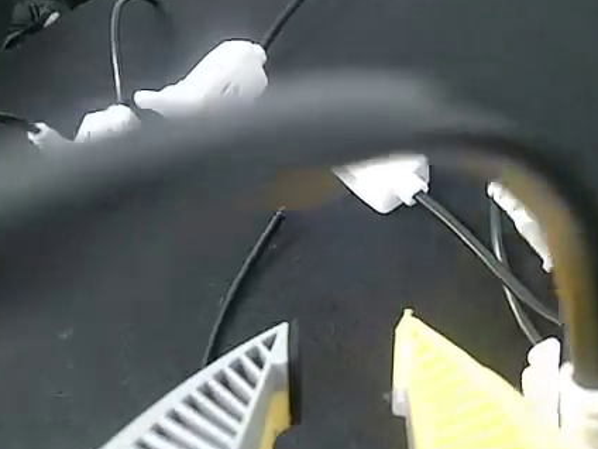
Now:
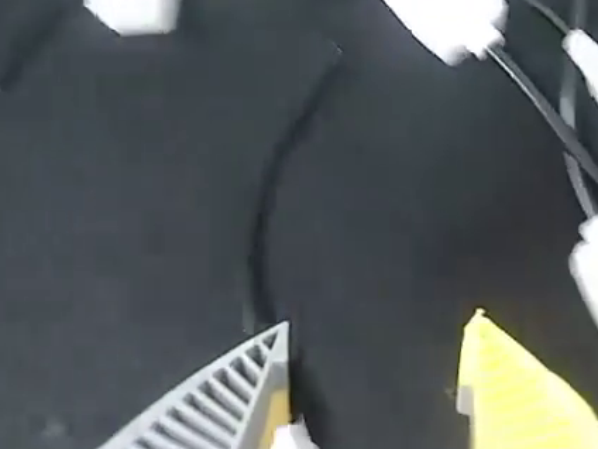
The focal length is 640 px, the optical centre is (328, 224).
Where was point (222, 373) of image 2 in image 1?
on the gripper
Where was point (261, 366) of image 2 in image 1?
on the gripper
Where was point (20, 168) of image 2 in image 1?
out of view
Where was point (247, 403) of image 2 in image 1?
on the gripper
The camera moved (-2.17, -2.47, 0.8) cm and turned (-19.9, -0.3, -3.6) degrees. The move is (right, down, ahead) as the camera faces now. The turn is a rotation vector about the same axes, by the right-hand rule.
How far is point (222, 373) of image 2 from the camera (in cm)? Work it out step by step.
In image 1: it moves with the camera, so can't triangulate
Depth ~ 10.8 cm
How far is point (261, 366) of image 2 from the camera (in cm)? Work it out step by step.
In image 1: it moves with the camera, so can't triangulate
Depth ~ 11.1 cm
